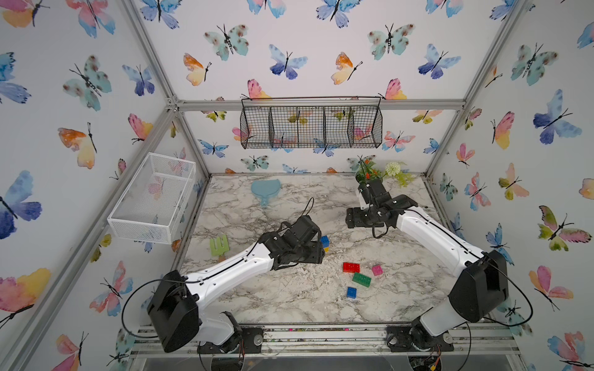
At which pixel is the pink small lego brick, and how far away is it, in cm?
(377, 270), 88.6 cm
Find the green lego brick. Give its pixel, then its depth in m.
(364, 280), 0.864 m
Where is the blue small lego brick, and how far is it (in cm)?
(351, 292), 83.7 cm
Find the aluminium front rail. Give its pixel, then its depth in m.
(496, 341), 0.758 m
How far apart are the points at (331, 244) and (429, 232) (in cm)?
50.3
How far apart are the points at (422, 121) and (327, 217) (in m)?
0.603
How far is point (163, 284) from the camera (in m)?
0.432
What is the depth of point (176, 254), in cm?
99.9
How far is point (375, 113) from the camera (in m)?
0.957
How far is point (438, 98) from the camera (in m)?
0.945
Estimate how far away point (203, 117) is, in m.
1.011
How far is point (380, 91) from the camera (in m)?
0.938
